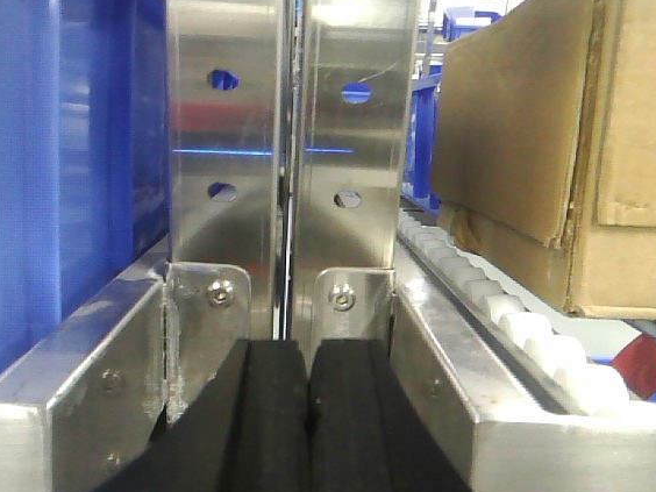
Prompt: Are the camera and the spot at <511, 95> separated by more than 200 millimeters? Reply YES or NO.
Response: YES

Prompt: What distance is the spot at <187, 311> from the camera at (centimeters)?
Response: Approximately 26 centimeters

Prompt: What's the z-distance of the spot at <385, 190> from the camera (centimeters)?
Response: Approximately 26 centimeters

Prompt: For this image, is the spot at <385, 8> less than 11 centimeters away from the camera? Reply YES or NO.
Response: NO

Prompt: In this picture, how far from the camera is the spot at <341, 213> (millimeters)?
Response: Approximately 264 millimeters

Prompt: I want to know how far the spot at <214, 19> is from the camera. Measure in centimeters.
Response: Approximately 22 centimeters

